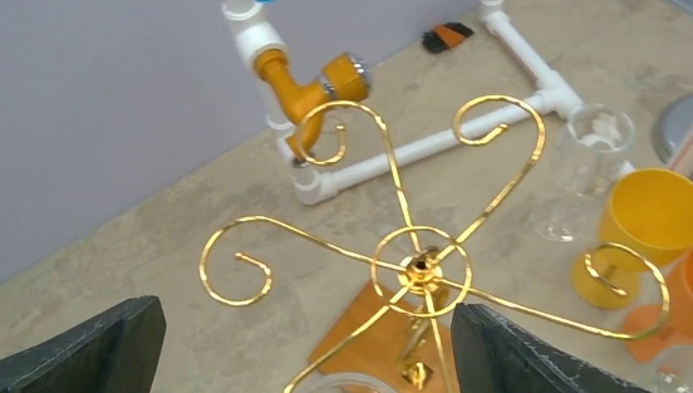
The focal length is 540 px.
Out of point (x=53, y=332) and point (x=242, y=40), which is closer in?
a. point (x=53, y=332)
b. point (x=242, y=40)
-> b
Estimate the true distance between point (x=275, y=122) and point (x=242, y=40).
a. 0.131 m
b. 0.090 m
-> a
point (x=275, y=122) further than 0.2 m from cam
a. Yes
b. No
-> a
Checking: how far is point (x=600, y=349) from my camera right now?
a. 1.049 m
b. 1.873 m
c. 0.587 m
-> c
At what distance from the camera does point (x=293, y=94) appear?
a. 0.419 m
b. 0.836 m
-> a
Let me check the distance from point (x=293, y=94) to point (x=156, y=64).
a. 0.278 m
b. 0.079 m
c. 0.520 m
d. 0.148 m
-> a
What depth would a depth sensor at the camera report for point (x=156, y=64)?
a. 0.077 m
b. 0.619 m
c. 0.154 m
d. 0.308 m
-> b
What depth does the camera see point (x=436, y=359) at?
a. 0.406 m
b. 0.579 m
-> b
